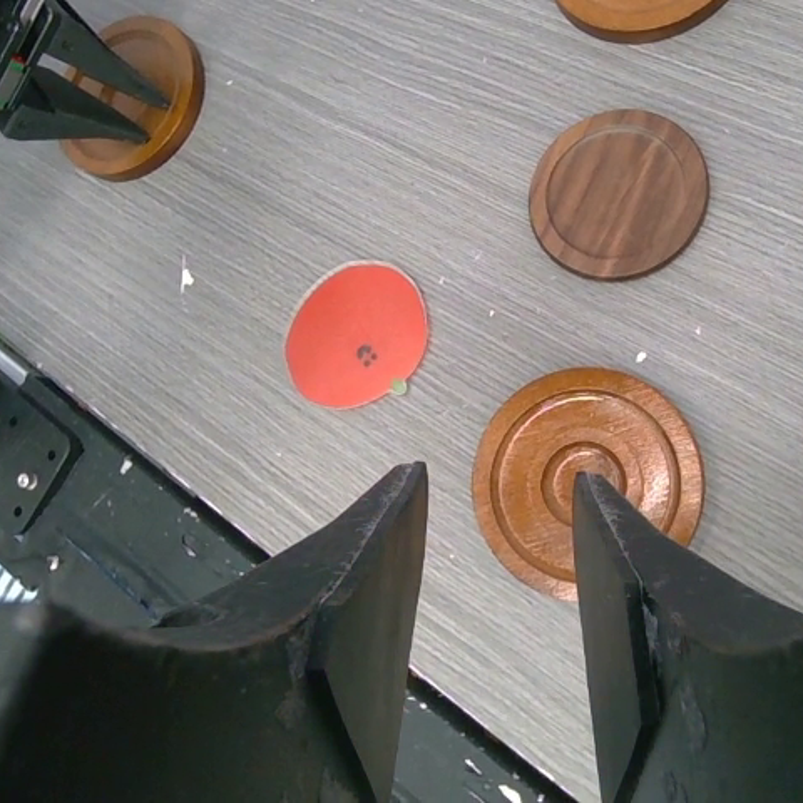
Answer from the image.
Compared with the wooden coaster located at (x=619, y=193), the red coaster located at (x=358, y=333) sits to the left in the photo.
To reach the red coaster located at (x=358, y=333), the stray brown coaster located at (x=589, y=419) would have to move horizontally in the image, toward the left.
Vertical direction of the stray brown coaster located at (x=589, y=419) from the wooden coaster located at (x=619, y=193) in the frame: down
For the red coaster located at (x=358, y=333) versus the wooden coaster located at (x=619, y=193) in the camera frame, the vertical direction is down.
